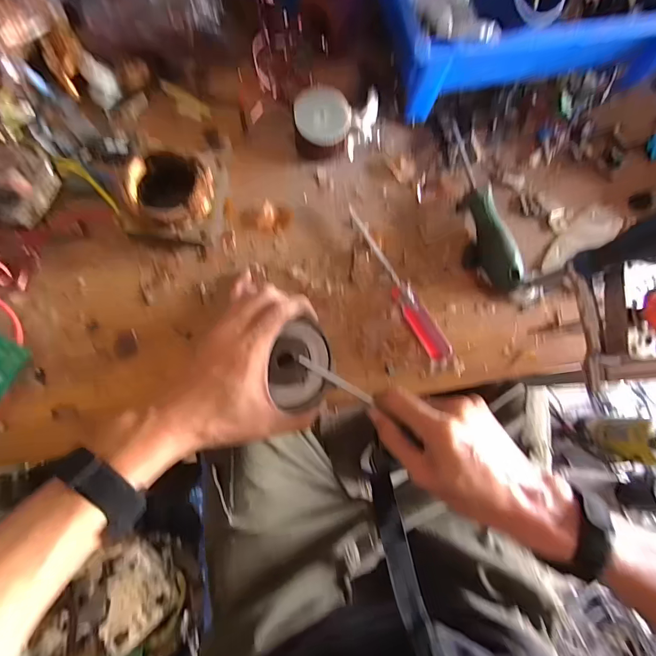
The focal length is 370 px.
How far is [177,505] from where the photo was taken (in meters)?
0.704

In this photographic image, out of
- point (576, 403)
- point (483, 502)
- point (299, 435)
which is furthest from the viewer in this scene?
point (576, 403)

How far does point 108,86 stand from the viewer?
362 mm

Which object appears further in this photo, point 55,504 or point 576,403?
point 576,403

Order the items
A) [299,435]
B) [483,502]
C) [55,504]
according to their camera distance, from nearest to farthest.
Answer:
[55,504]
[483,502]
[299,435]

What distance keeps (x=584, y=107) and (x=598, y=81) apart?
50mm

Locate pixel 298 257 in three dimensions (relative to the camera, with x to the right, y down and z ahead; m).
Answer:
(-0.029, -0.069, 0.367)

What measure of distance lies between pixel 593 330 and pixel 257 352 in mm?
267

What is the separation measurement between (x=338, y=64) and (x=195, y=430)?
1.288ft

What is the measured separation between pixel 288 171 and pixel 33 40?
0.252m

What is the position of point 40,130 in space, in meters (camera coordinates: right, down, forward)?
(-0.279, -0.192, 0.364)

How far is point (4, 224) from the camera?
33.9 cm

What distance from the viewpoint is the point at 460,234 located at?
38.5 cm

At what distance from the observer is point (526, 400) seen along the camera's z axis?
1.737 ft

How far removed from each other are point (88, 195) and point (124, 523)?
0.961 feet

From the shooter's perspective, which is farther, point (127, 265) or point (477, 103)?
point (477, 103)

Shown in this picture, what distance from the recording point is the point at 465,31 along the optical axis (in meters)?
0.320

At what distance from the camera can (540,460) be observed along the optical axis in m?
0.499

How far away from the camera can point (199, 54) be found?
1.239 feet

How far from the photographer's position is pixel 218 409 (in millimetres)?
287

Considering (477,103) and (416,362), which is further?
(477,103)

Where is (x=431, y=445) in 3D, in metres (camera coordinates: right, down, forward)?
(0.077, 0.088, 0.279)

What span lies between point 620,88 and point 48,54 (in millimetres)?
605
